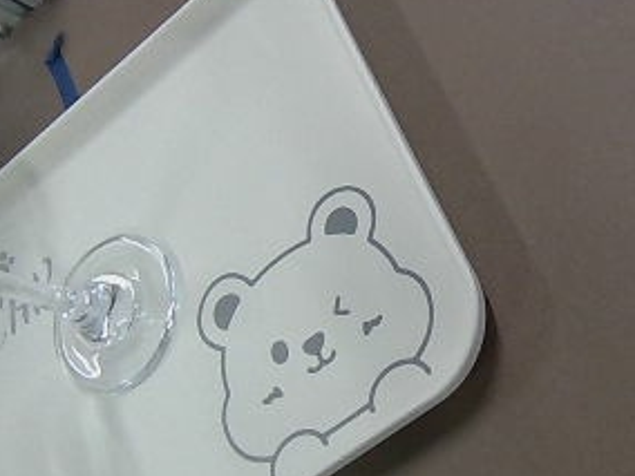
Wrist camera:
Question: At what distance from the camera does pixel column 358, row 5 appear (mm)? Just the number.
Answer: 434

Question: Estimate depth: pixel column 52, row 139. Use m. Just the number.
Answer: 0.509

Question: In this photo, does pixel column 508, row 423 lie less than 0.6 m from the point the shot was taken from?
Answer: yes

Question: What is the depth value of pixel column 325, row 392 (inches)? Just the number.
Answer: 15.3

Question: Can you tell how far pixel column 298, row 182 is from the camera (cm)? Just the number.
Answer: 42.4

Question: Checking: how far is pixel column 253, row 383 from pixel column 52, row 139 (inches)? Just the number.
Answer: 6.8

